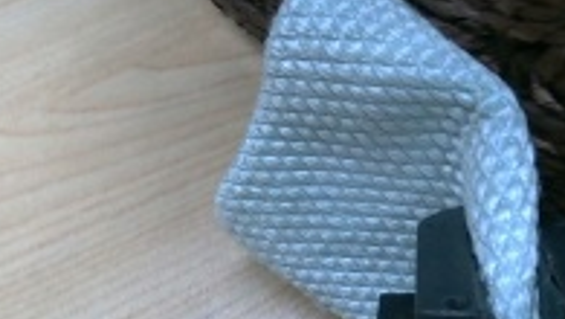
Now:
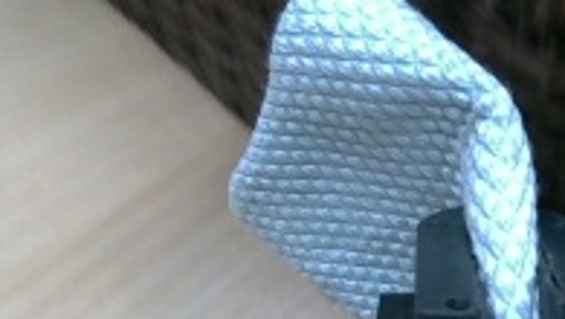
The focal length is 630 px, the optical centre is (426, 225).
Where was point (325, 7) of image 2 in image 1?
moved
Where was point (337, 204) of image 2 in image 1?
moved
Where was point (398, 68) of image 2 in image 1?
moved
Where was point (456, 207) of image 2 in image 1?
moved
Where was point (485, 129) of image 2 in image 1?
moved
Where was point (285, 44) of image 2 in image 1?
moved
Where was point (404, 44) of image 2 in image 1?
moved
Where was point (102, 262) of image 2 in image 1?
out of view
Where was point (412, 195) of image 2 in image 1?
moved
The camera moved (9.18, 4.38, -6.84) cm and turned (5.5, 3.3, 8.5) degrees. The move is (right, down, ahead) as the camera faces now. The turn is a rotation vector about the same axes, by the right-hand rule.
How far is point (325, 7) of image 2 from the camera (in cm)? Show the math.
In image 1: it moved, so can't triangulate
Estimated depth ≈ 9.6 cm
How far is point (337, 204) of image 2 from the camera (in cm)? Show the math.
In image 1: it moved, so can't triangulate
Estimated depth ≈ 12.6 cm
